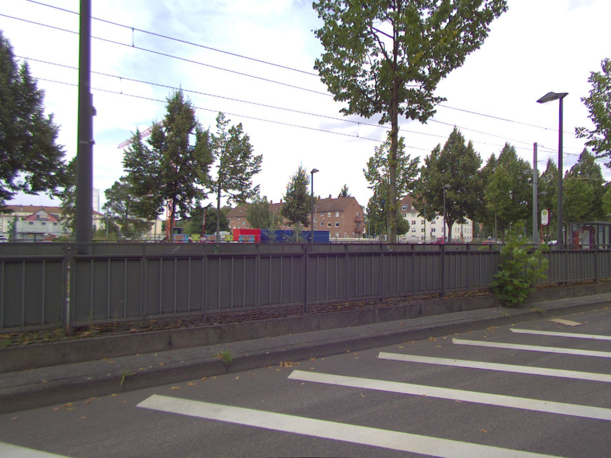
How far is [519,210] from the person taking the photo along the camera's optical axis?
44.0m

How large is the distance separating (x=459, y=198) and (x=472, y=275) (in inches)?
1438

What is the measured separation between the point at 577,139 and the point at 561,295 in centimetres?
775

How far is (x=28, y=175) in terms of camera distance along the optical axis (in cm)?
2311

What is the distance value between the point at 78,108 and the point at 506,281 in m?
7.61

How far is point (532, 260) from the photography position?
725 centimetres

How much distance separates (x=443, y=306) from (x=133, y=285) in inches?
196

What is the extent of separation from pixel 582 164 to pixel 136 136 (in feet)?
200

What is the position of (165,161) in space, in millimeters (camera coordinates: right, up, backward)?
(-9079, 4208, -24697)

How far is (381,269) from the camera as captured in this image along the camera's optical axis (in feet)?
19.9

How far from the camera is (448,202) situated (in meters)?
41.6

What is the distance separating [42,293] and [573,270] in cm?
1063

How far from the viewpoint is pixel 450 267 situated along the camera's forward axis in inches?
272

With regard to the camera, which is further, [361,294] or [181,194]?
[181,194]

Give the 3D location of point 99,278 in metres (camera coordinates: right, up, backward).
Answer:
(-2.23, -0.52, -4.10)

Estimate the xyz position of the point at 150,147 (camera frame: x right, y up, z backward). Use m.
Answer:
(-10.78, 5.45, -26.46)

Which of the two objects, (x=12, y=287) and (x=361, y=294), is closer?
(x=12, y=287)

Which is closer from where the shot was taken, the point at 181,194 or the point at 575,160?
the point at 181,194

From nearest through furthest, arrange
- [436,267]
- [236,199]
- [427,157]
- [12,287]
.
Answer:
1. [12,287]
2. [436,267]
3. [236,199]
4. [427,157]

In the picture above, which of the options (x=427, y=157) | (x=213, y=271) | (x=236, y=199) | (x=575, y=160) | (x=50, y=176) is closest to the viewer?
(x=213, y=271)

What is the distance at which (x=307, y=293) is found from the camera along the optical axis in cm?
539

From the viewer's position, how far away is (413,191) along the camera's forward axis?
42.1 meters

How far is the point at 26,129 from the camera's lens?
2238 cm
